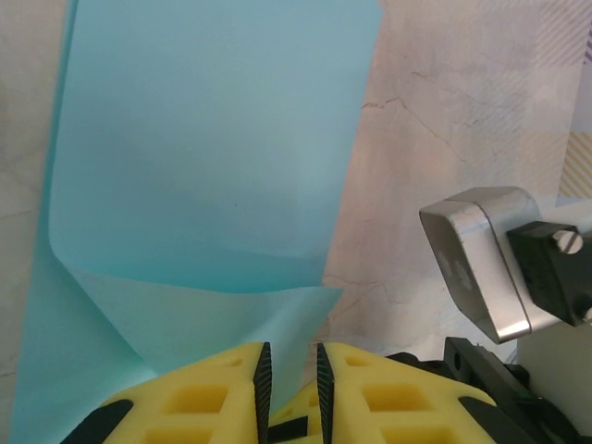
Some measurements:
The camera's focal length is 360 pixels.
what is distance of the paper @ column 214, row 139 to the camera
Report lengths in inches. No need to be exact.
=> approx. 4 inches
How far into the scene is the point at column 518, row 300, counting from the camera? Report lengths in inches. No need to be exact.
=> approx. 4 inches
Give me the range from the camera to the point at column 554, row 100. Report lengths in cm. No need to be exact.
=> approx. 35 centimeters
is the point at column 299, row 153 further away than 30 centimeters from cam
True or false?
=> false
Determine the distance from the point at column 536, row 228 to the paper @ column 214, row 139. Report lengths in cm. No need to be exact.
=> approx. 9 centimeters
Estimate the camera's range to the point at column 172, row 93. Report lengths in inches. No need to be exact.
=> approx. 3 inches
